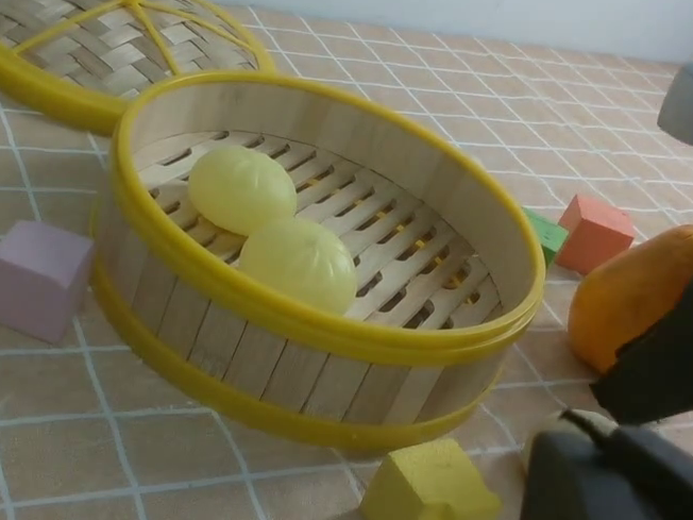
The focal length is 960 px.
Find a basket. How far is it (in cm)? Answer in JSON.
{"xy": [368, 379], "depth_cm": 39.1}
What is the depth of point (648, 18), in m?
0.950
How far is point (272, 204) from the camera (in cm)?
45.6
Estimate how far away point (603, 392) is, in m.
0.479
